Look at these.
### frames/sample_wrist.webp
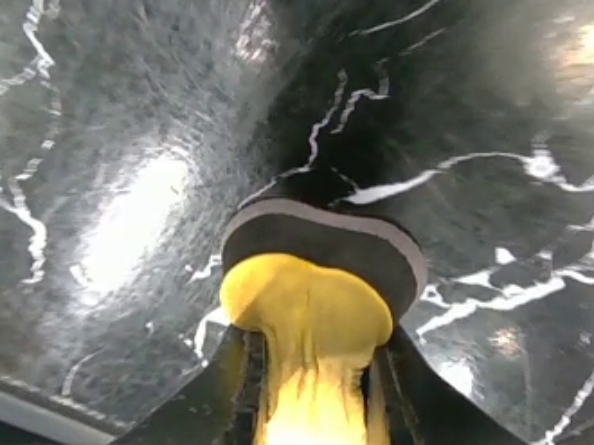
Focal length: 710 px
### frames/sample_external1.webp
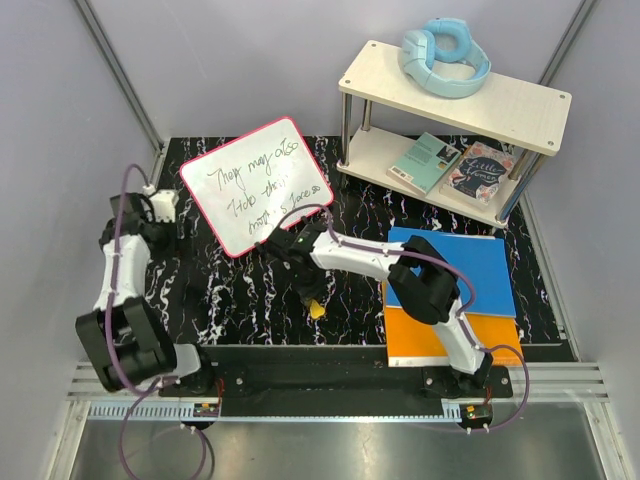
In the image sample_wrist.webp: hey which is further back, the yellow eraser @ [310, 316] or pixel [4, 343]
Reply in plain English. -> Pixel [4, 343] is further.
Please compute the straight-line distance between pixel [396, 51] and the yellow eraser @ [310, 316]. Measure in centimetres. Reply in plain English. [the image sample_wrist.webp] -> Roughly 4.9 cm.
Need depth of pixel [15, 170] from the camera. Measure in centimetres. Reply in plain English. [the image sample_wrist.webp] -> Looks like 15.3 cm.
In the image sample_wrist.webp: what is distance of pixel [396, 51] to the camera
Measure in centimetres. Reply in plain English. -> 12.4 cm or so.
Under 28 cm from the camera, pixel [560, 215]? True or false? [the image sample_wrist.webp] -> True.
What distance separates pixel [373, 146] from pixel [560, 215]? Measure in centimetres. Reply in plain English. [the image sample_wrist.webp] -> That's roughly 4.3 cm.
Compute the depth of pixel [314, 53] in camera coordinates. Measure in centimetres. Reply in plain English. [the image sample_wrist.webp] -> 12.6 cm or so.
